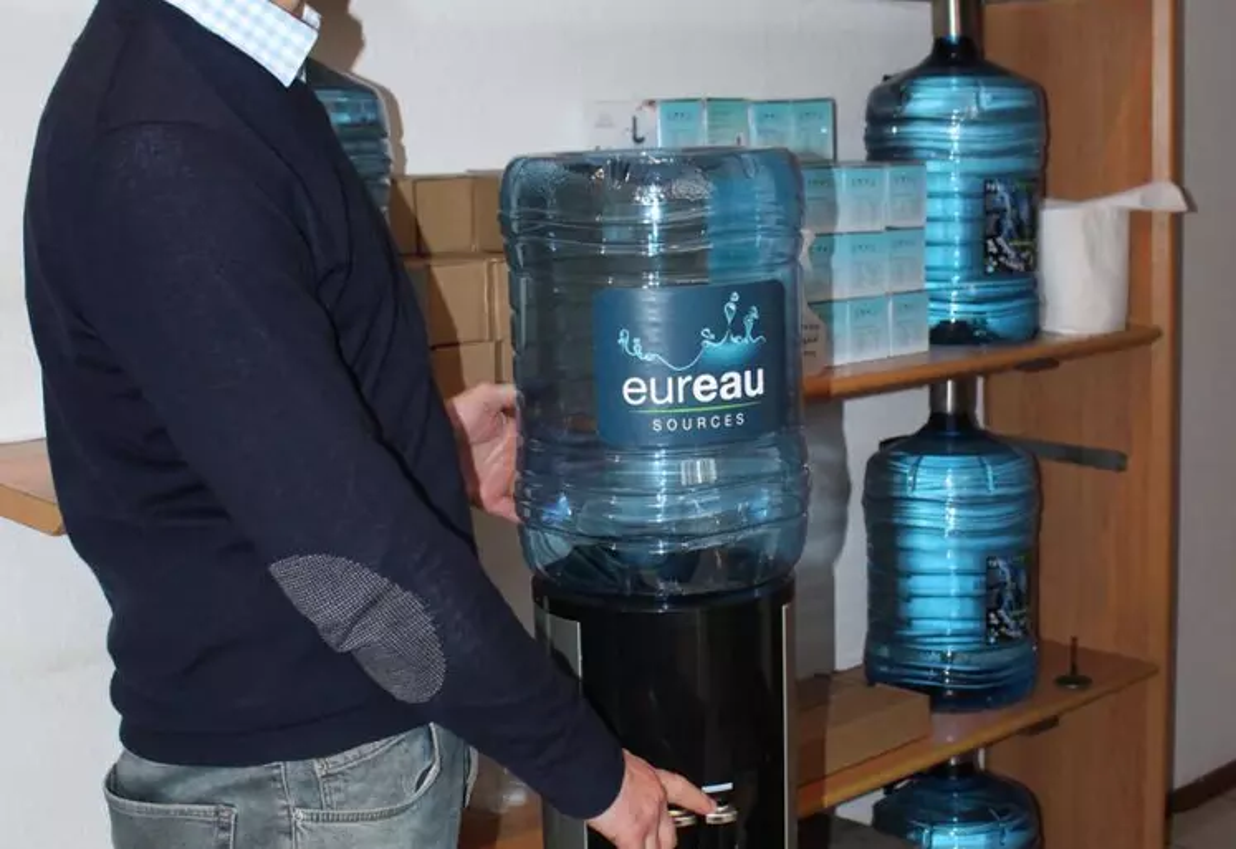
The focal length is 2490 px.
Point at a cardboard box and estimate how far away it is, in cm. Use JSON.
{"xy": [854, 722], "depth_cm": 356.3}
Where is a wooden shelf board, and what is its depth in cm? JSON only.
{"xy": [980, 725], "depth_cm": 369.4}
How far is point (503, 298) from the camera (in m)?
3.09
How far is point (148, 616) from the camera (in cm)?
255.8
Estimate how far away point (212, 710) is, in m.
2.56
